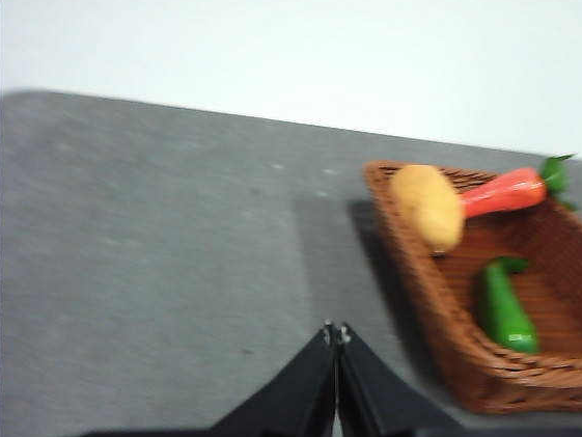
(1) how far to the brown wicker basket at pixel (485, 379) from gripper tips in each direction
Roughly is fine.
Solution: Shift 8cm to the right, 9cm down and 10cm forward.
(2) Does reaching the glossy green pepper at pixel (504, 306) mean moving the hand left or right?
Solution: Should be right.
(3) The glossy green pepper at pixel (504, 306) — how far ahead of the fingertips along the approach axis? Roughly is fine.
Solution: 17cm from the fingertips.
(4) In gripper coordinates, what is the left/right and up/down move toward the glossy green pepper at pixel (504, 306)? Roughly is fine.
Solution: The sideways and vertical offset from the gripper's axis to the glossy green pepper at pixel (504, 306) is 12cm to the right and 8cm down.
